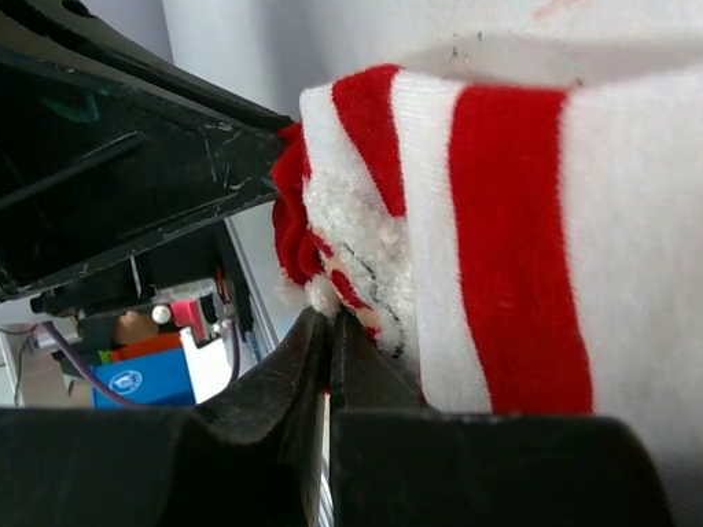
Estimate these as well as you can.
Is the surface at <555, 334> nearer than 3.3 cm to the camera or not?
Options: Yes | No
No
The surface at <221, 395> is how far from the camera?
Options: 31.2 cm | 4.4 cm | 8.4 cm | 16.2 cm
8.4 cm
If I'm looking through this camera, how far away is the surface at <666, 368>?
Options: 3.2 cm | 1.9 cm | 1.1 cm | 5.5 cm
5.5 cm
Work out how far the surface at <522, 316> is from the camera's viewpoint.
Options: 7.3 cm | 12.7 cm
7.3 cm
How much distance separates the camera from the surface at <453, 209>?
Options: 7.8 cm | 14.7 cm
7.8 cm
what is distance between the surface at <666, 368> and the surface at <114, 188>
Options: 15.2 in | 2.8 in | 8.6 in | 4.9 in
4.9 in
